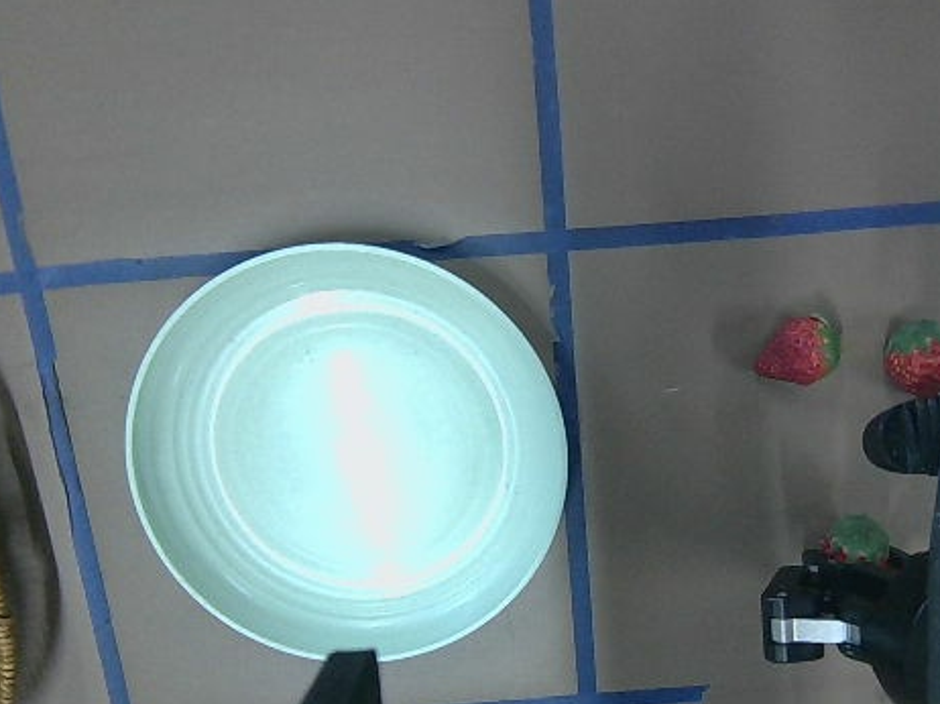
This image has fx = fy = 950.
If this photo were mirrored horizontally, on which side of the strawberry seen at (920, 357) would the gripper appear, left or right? right
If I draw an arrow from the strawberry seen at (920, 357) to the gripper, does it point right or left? left
